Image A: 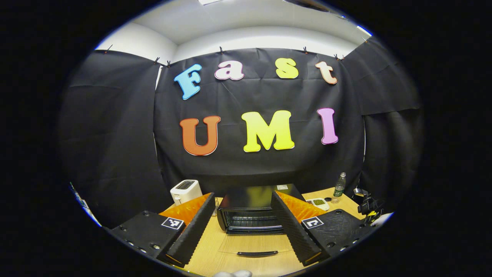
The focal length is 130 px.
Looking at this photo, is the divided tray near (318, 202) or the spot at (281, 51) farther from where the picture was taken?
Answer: The spot at (281, 51).
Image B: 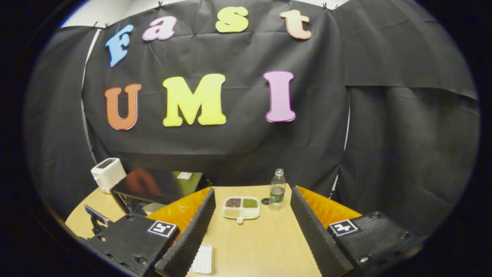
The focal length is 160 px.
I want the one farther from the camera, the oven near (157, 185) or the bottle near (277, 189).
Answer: The bottle.
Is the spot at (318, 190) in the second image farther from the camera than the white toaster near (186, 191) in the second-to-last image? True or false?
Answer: True.
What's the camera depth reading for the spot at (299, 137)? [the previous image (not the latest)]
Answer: About 732 mm.
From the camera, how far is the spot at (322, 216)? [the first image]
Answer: About 62 mm.
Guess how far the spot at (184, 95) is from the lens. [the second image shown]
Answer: About 719 mm.
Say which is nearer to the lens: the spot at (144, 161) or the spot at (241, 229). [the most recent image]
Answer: The spot at (241, 229).
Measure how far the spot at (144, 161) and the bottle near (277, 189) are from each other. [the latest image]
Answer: About 734 mm.
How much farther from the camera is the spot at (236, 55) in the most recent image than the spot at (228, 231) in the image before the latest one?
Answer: 339 mm.
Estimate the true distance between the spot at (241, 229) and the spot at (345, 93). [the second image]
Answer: About 940 mm.
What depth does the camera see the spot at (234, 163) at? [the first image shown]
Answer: About 753 mm.
